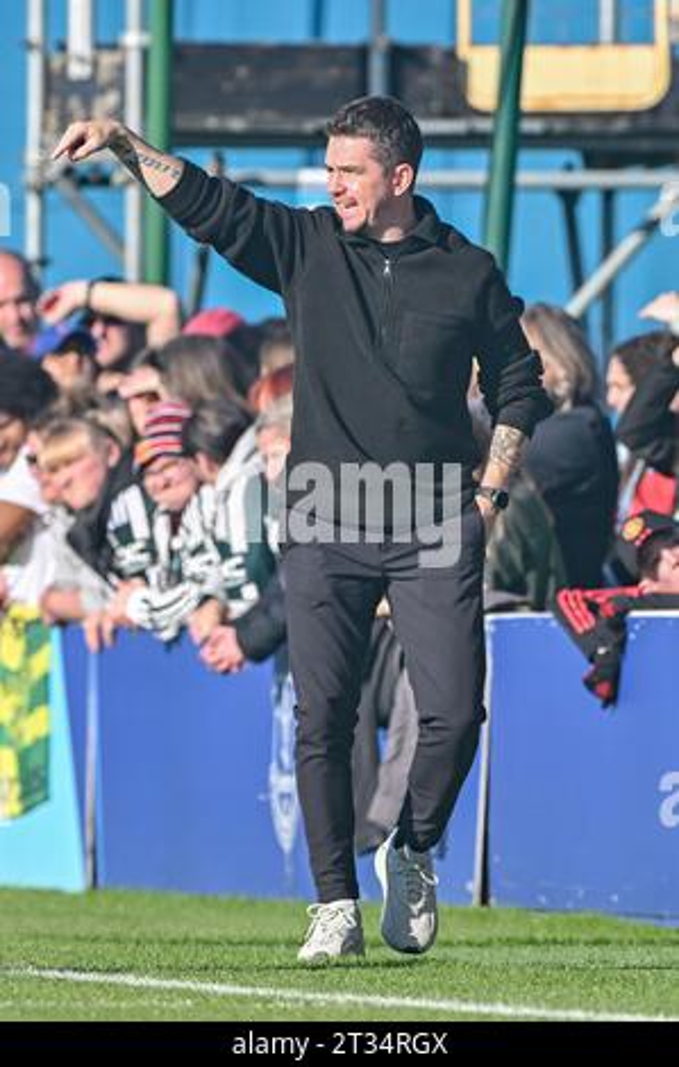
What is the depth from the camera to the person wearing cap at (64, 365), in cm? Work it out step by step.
Edges: (77, 316), (77, 404)
Physical span parallel to the image plane ~ 37.2 cm
Span in pixels = 404 - 316 = 88 px
Focal length ~ 3660 px
Depth = focal length * physical span / span in pixels = 3660 * 37.2 / 88 = 1547.2 cm
